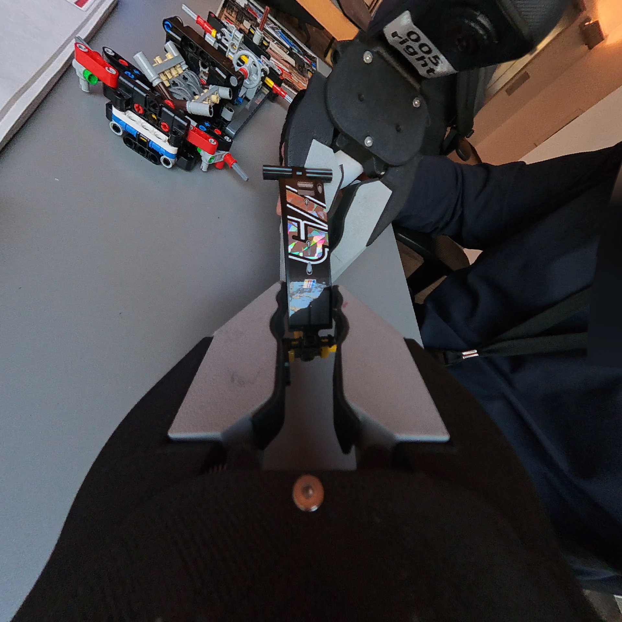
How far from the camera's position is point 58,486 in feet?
0.317

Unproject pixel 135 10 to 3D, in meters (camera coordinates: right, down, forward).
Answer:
(-0.162, -0.276, 0.240)

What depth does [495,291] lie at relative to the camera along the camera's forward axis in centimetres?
32.5

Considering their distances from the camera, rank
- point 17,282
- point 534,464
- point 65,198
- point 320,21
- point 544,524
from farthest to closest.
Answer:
point 320,21
point 534,464
point 65,198
point 17,282
point 544,524

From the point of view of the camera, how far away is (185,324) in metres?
0.147

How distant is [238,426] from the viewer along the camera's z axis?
66 millimetres

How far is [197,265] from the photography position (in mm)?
167

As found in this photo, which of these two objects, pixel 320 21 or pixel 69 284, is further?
pixel 320 21

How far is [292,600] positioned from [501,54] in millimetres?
182

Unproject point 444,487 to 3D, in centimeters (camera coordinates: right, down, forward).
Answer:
(2.7, 3.6, 5.3)

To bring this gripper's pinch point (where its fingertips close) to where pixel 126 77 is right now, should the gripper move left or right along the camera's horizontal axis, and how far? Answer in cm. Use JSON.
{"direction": "left", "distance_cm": 10.9}

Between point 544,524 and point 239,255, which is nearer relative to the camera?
point 544,524

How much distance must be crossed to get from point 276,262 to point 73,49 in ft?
0.635

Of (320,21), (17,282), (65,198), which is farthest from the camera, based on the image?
(320,21)

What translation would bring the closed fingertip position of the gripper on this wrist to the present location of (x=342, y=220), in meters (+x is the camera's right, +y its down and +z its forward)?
(0.021, -0.044, 0.019)

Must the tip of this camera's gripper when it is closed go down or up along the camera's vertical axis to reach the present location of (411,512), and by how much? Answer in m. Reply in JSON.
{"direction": "down", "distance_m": 0.051}

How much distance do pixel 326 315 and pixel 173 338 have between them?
84mm

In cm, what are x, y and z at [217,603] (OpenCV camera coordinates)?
(-1.4, 4.3, 3.8)

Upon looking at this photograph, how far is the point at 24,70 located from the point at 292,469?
27.8 centimetres

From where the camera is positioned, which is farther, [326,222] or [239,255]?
[239,255]

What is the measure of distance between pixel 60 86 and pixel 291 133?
155 millimetres

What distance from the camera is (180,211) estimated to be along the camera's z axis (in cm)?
17.7

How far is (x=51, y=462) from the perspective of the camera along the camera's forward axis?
98 mm

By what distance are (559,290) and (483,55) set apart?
26.1 centimetres

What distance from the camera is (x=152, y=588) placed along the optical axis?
3.9 cm

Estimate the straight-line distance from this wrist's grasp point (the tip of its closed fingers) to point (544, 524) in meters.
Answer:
0.125

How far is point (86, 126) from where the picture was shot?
164 mm
